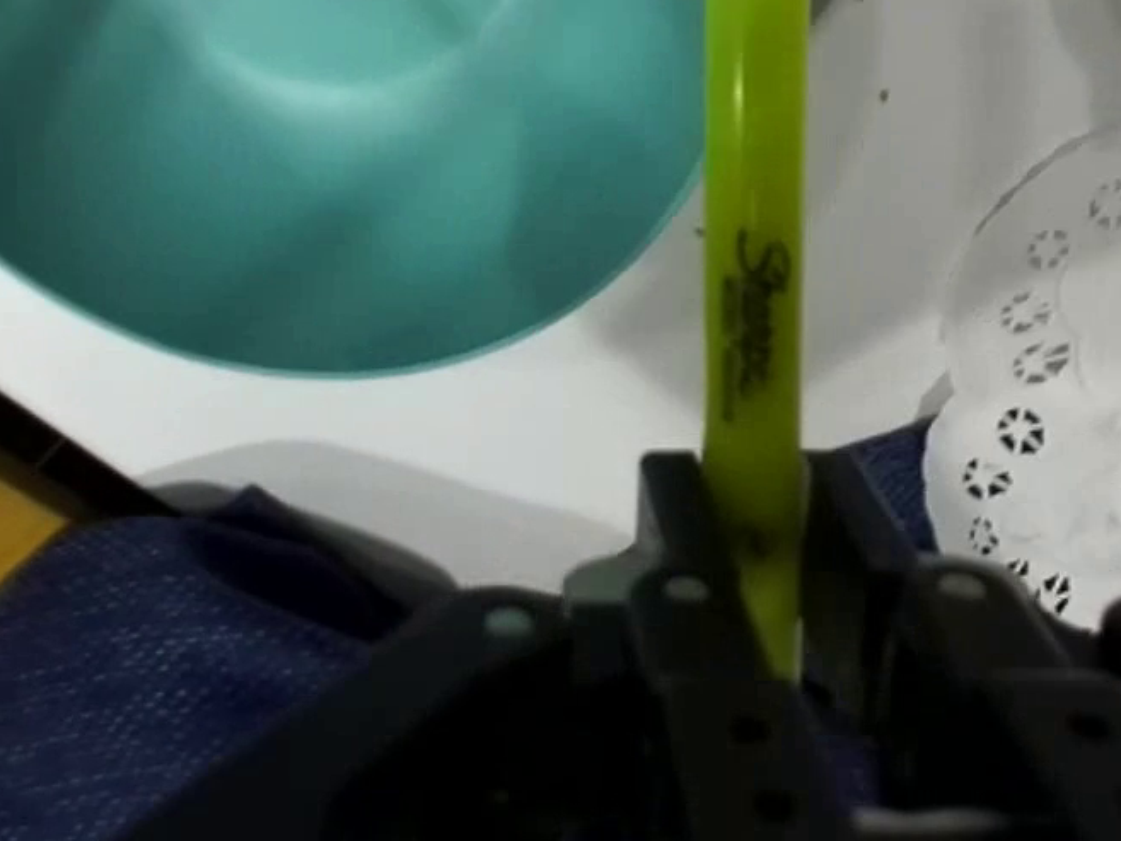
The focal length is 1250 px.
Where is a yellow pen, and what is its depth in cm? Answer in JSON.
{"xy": [760, 69], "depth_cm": 14.5}
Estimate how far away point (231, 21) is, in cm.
29.4
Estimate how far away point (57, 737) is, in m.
0.340
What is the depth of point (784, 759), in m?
0.094
